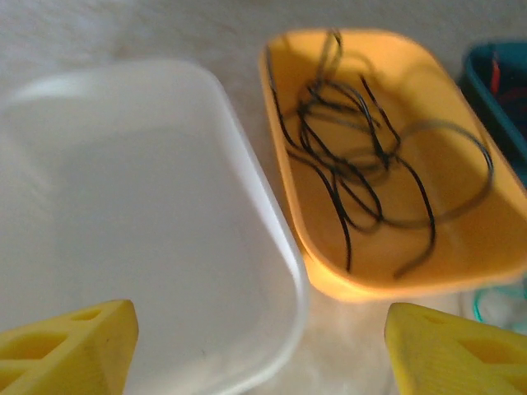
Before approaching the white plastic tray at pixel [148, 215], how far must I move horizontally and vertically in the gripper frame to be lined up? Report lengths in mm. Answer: left 89 mm / down 51 mm
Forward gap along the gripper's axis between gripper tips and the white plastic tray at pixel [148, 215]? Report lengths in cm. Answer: 16 cm
